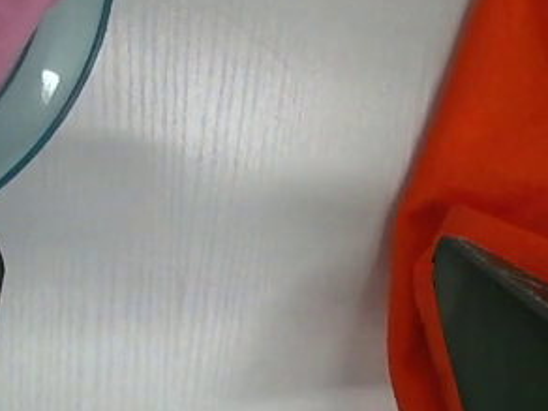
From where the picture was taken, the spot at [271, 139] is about 27 cm away.
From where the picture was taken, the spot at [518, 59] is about 30 cm away.
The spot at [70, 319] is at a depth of 26 cm.
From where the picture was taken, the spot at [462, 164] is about 30 cm away.
